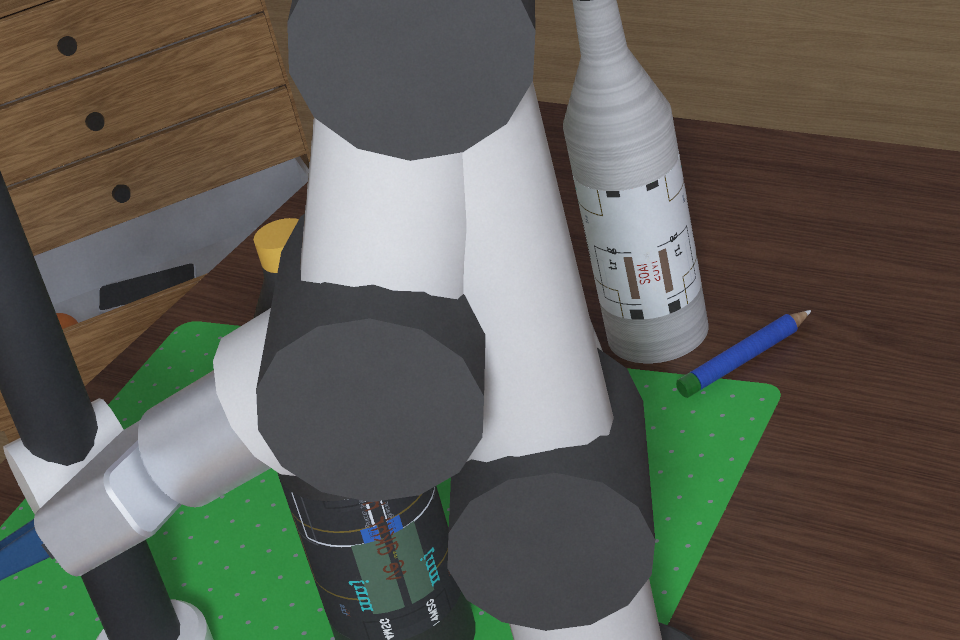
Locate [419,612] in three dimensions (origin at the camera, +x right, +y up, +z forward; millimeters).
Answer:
(-36, -176, 1171)

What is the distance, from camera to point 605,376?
1.023 m

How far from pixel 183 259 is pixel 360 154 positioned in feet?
7.179

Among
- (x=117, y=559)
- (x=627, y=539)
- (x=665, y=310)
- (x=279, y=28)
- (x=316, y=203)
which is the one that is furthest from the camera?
(x=279, y=28)

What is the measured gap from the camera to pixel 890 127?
313.8 cm

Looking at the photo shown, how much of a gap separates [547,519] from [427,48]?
264mm

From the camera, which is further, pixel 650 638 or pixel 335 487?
pixel 650 638

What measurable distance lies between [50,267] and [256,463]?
2.066 meters

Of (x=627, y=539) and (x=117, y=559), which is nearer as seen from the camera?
(x=627, y=539)

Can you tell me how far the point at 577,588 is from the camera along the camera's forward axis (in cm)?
98.6

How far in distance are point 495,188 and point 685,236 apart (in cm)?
52.1

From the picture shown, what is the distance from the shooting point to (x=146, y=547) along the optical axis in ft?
3.918

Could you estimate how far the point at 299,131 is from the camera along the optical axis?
2.921 meters

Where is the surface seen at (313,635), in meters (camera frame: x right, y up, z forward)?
(-0.108, -0.204, 1.256)

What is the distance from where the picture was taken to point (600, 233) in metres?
1.365

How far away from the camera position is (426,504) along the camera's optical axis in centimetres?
114.8

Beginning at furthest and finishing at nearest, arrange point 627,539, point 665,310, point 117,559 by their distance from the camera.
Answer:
point 665,310
point 117,559
point 627,539

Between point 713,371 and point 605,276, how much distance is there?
102 mm

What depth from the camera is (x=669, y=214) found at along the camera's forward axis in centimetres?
135.5

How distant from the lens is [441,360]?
34.08 inches

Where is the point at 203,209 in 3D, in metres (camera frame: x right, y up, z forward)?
(-0.426, 0.170, 2.988)

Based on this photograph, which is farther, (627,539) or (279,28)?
(279,28)

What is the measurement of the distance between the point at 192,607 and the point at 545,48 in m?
2.482
